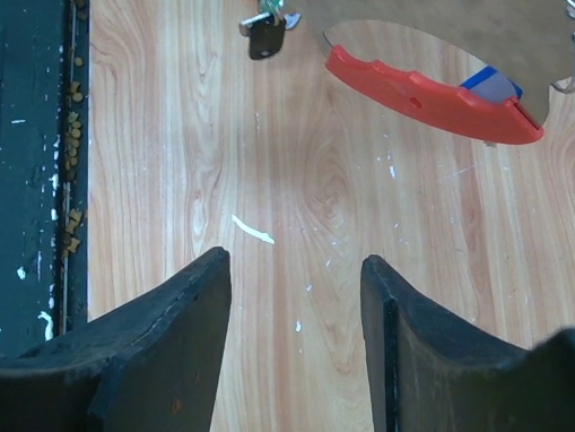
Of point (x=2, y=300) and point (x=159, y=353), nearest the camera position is point (x=159, y=353).
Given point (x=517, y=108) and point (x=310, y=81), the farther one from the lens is point (x=310, y=81).
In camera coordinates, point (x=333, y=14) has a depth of 201 millimeters.
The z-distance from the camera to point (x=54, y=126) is 344 millimeters.
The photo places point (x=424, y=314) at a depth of 93 millimeters.
